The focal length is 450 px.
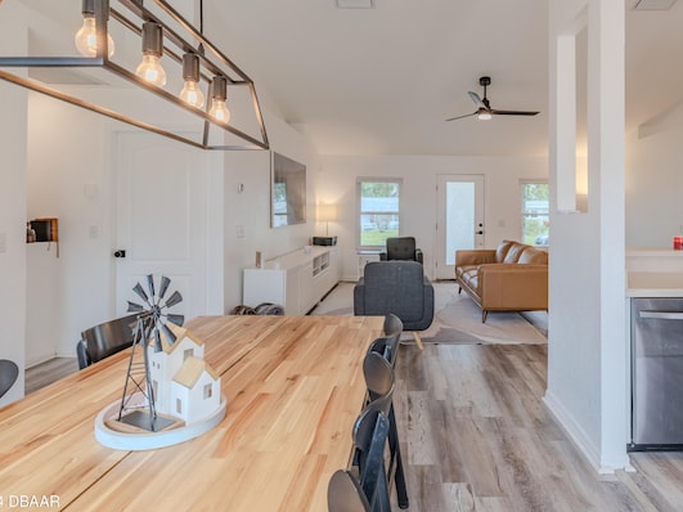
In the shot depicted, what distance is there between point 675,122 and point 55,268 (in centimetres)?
772

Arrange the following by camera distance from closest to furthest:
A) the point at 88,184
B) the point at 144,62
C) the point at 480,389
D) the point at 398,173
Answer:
the point at 144,62
the point at 480,389
the point at 88,184
the point at 398,173

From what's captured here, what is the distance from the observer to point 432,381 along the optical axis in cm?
341

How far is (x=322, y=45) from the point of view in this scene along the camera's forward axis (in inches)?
188

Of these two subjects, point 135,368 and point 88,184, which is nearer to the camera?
point 135,368

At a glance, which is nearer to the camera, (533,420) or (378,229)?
(533,420)

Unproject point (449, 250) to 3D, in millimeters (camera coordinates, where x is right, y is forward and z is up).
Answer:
(2171, 8786, 117)

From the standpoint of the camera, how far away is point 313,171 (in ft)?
26.1

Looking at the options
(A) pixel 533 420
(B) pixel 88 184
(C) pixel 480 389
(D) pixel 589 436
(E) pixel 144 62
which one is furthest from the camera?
(B) pixel 88 184

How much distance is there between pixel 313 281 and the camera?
5992 mm

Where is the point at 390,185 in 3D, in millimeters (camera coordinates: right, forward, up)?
(983, 8795, 1396)

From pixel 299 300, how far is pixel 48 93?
3845 millimetres

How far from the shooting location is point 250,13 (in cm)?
425

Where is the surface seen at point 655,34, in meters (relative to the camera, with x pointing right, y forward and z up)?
(3.25, 4.40, 2.30)

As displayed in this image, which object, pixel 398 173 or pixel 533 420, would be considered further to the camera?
pixel 398 173

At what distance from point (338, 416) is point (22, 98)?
2.88 m

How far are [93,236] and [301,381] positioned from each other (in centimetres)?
337

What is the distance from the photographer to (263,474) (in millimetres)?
950

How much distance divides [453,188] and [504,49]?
4.12 meters

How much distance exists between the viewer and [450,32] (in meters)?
4.46

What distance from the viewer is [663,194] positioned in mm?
6252

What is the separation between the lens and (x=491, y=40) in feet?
15.1

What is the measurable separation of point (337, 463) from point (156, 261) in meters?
3.59
